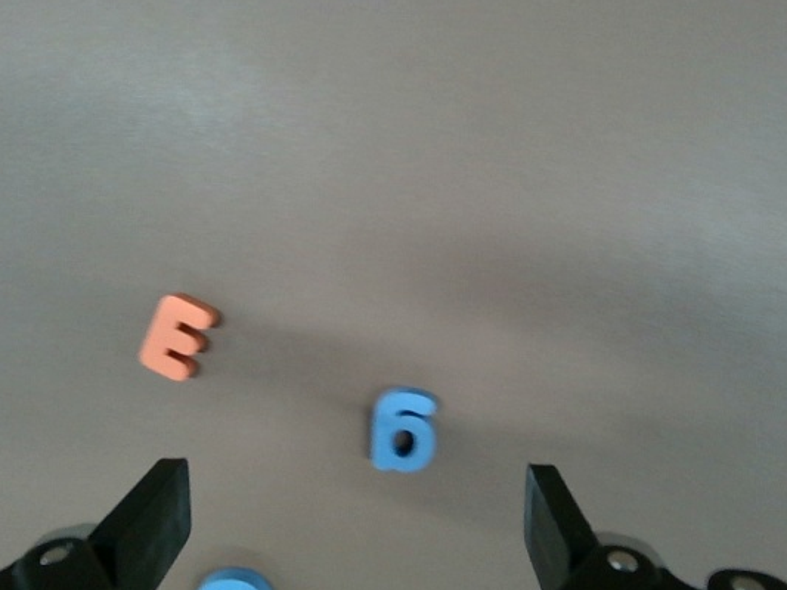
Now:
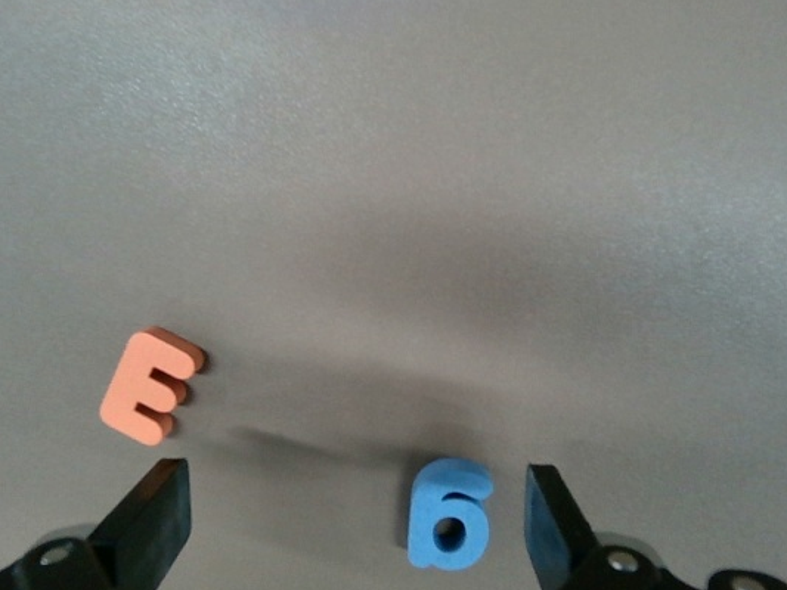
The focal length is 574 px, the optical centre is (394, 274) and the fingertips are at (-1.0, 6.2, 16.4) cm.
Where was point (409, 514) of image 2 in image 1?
[373, 428]
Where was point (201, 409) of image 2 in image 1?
[217, 355]
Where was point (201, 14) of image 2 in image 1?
[209, 62]
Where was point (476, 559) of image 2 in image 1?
[426, 463]
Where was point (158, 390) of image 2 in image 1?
[184, 339]
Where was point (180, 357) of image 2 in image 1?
[201, 314]
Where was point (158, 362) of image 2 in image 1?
[183, 318]
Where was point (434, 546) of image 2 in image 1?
[392, 453]
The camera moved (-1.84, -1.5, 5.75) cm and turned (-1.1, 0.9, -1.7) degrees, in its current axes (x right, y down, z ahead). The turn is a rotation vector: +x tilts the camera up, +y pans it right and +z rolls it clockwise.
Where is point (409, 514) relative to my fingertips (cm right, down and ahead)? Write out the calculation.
Match in image 1: (373, 428)
Lens distortion: small
Corrected for the turn = (373, 428) rotated by (1.1, -0.9, 1.7) degrees = (360, 416)
Shift in y = 416 - 514 = -98 px
Pixels from centre = 416 - 274 = 142 px
Depth = (focal length * move down - pixels from centre * move ahead) / shift = (574 * (-1.5) - 142 * 5.75) / (-98) = (-861 - 816.5) / (-98) = -1677.5 / (-98) = 17.1 cm
Right of the camera = (x - centre x) * depth / focal length = (409 - 394) * 17.1 / 574 = 0.4 cm
Down from the camera = (y - centre y) * depth / focal length = (514 - 274) * 17.1 / 574 = 7.1 cm
From the fingertips = (right, down, depth) - fingertips = (0.4, 7.1, 17.1) - (-1.0, 6.2, 16.4) = (1.4, 0.9, 0.7) cm
Would the fingertips close on that exact spot? maybe
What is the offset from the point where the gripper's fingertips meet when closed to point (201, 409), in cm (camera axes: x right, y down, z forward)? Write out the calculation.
Match in image 1: (217, 355)
Lens distortion: small
Corrected for the turn = (217, 355) rotated by (1.1, -0.9, 1.7) degrees = (205, 339)
Shift in y = 339 - 409 = -70 px
Pixels from centre = 339 - 274 = 65 px
Depth = (focal length * move down - pixels from centre * move ahead) / shift = (574 * (-1.5) - 65 * 5.75) / (-70) = (-861 - 373.75) / (-70) = -1234.75 / (-70) = 17.6 cm
Right of the camera = (x - centre x) * depth / focal length = (201 - 394) * 17.6 / 574 = -5.9 cm
Down from the camera = (y - centre y) * depth / focal length = (409 - 274) * 17.6 / 574 = 4.1 cm
From the fingertips = (right, down, depth) - fingertips = (-5.9, 4.1, 17.6) - (-1.0, 6.2, 16.4) = (-4.9, -2.1, 1.2) cm
Would the fingertips close on that exact spot? no
